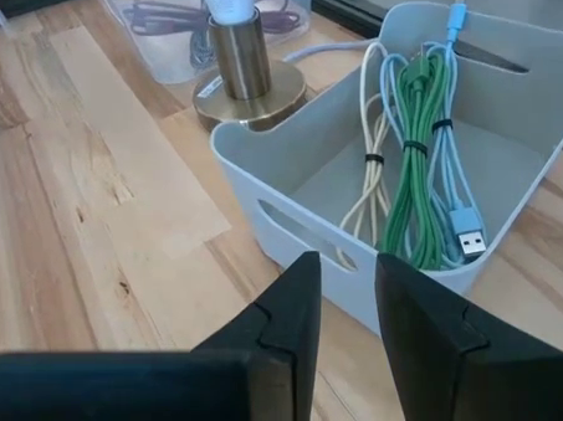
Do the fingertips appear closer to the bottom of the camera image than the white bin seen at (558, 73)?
yes
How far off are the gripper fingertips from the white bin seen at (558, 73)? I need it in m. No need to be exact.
approx. 0.22 m
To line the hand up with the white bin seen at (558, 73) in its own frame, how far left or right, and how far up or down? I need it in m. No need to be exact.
0.14 m right and 0.04 m up
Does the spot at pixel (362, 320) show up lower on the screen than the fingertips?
yes
